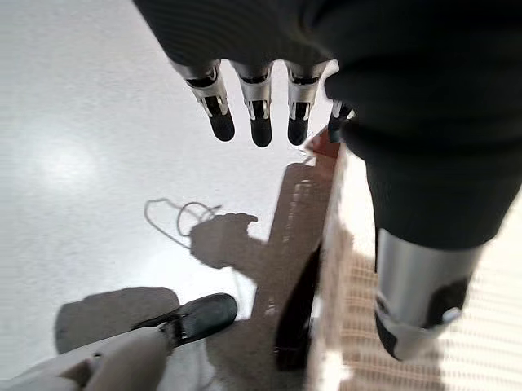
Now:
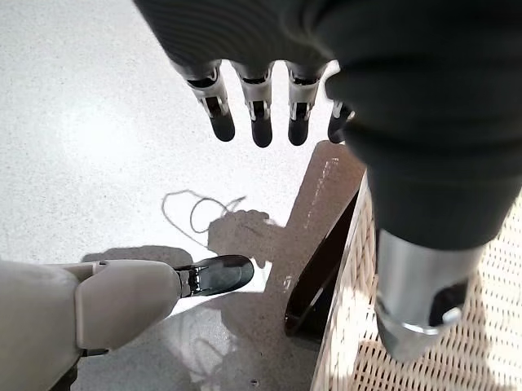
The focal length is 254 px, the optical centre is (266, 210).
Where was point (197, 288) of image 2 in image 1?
[184, 336]
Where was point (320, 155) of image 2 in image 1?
[291, 178]
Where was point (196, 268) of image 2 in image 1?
[181, 315]
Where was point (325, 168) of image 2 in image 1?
[297, 191]
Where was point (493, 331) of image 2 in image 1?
[464, 364]
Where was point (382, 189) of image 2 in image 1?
on the gripper
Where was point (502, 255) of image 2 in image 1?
hidden
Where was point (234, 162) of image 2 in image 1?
[205, 198]
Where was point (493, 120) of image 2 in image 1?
on the gripper
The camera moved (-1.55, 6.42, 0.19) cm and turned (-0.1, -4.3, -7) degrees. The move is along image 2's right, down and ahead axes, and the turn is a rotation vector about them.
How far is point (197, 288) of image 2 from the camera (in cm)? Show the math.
Match in image 1: (184, 336)
Lens distortion: small
Corrected for the turn = (184, 336) rotated by (0.1, 4.3, 7) degrees = (190, 323)
Disparity in y = 323 - 288 = 35 px
Pixels from centre = 323 - 210 = 113 px
Depth = (focal length * move down - pixels from centre * move ahead) / disparity = (254 * 6.42 - 113 * 0.19) / 35 = (1630.68 - 21.47) / 35 = 1609.21 / 35 = 46.0 cm
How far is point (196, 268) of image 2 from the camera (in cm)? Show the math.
Match in image 1: (181, 315)
Lens distortion: small
Corrected for the turn = (181, 315) rotated by (0.1, 4.3, 7) degrees = (190, 302)
Disparity in y = 302 - 268 = 34 px
Pixels from centre = 302 - 210 = 92 px
Depth = (focal length * move down - pixels from centre * move ahead) / disparity = (254 * 6.42 - 92 * 0.19) / 34 = (1630.68 - 17.48) / 34 = 1613.2 / 34 = 47.4 cm
